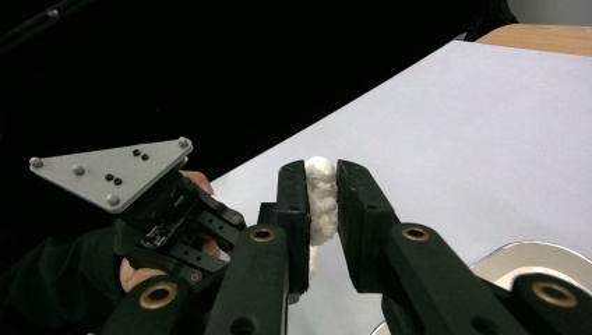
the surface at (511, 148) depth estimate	11.2 inches.
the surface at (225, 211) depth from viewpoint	8.9 inches.
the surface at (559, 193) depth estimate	9.1 inches.
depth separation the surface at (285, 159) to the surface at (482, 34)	26.7 inches.
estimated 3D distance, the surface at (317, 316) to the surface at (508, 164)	8.5 inches.
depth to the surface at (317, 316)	9.5 inches.
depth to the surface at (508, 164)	10.7 inches.
